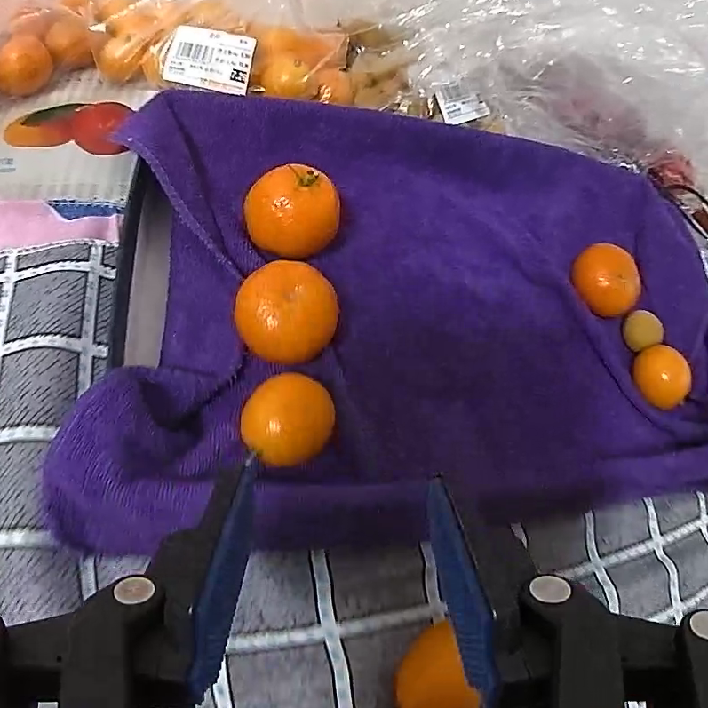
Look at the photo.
With col = 1 - int(2 * x / width), which index would the purple towel at <465, 361> get, column 1 or column 0?
Answer: Column 0.
Does moving the purple towel at <465, 361> to the image centre require decreasing its x-coordinate?
Answer: Yes.
